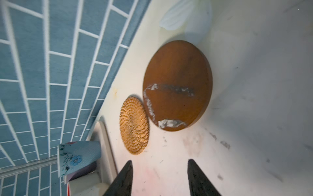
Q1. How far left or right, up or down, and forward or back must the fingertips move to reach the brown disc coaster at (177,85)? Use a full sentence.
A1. Seen from the gripper's frame, the fingertips reach the brown disc coaster at (177,85) by moving 25 mm right, 44 mm up and 69 mm forward.

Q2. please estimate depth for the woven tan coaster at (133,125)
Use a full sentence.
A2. The scene depth at the woven tan coaster at (133,125) is 218 mm.

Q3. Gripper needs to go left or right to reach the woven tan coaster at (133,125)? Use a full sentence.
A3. Relative to my fingers, the woven tan coaster at (133,125) is on my left.

